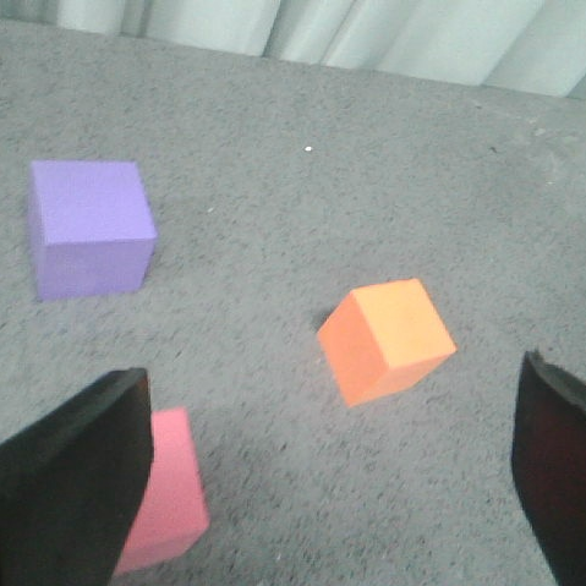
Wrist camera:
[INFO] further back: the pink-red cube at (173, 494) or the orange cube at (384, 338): orange cube
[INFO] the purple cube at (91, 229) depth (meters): 0.345
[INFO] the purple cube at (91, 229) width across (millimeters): 75
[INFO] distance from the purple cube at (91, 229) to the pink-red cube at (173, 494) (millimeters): 156
